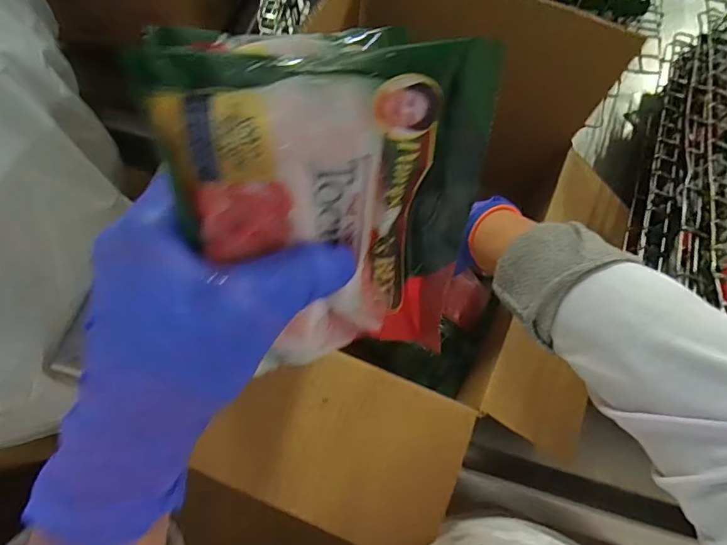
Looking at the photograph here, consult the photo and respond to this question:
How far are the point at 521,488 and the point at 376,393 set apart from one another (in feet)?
0.760

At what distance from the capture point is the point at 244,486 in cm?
34.3

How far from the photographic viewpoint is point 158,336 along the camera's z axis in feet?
0.504

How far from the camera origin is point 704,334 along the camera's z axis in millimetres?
210

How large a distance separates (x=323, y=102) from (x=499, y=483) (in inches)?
18.35

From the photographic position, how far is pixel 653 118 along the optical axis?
553 millimetres

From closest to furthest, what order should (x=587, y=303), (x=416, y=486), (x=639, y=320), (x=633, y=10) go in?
(x=639, y=320) < (x=587, y=303) < (x=416, y=486) < (x=633, y=10)

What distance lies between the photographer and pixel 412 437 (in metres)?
0.351

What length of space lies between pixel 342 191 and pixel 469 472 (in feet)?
1.415

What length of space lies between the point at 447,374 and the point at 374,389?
13.7 centimetres

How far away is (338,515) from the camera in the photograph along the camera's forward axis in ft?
1.101

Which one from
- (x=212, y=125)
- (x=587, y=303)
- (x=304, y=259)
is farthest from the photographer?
(x=587, y=303)

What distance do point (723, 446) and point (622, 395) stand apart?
5.0cm

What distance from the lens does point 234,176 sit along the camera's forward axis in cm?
14.9

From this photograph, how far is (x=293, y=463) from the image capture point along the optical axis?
35.1 centimetres

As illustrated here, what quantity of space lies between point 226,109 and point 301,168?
3.0 cm

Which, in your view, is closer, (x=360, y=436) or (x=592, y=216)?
(x=360, y=436)

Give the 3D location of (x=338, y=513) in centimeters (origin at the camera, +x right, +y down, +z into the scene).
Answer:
(-1.9, 18.3, 33.6)

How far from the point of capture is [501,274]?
0.310 meters

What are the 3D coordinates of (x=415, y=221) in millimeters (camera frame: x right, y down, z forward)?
(23, -23, 197)

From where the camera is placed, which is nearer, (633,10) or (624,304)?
(624,304)

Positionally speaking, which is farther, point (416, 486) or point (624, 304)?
point (416, 486)

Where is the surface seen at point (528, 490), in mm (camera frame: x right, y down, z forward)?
(174, 229, 467)
